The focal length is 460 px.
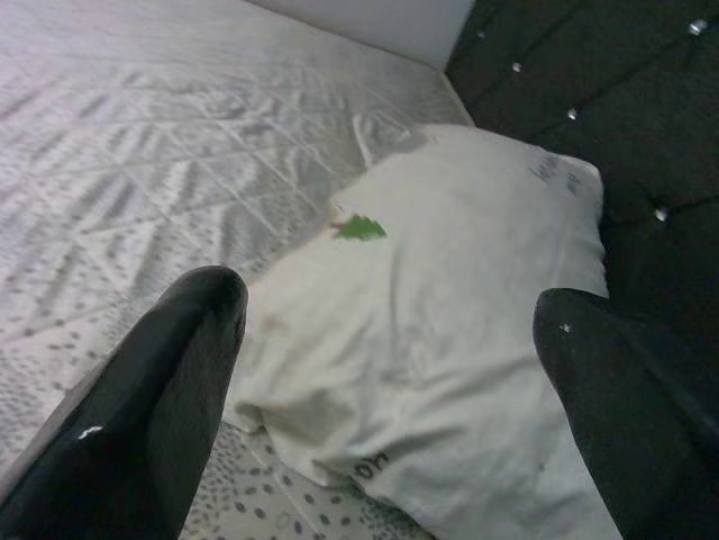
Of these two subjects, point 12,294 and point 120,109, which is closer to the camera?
point 12,294

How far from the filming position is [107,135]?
0.573m

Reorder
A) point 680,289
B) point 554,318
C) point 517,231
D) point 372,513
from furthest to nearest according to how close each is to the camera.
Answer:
point 680,289 > point 517,231 > point 372,513 > point 554,318

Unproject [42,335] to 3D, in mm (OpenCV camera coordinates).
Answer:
(-254, 50, 356)

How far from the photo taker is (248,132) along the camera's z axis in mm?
704

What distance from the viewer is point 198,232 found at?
504 millimetres

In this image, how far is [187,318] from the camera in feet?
0.243

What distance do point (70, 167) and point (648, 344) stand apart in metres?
0.589

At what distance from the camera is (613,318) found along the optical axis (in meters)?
0.077

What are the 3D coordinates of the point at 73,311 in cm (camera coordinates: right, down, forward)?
(-24.5, 3.3, 38.1)

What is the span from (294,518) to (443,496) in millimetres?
109

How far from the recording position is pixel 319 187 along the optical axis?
2.181 feet

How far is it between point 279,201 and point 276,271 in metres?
0.249

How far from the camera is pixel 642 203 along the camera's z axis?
0.605m

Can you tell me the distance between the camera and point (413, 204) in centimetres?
41.5

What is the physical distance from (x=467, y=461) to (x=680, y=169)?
1.601ft

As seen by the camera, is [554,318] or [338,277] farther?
[338,277]

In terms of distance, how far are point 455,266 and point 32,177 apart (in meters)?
0.445

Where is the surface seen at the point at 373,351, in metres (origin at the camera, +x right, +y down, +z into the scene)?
(0.005, 0.056, 0.319)

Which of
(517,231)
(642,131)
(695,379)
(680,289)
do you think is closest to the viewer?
(695,379)

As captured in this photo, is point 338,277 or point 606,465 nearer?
point 606,465

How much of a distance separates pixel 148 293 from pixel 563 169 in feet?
1.663

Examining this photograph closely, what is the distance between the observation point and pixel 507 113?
3.152 feet
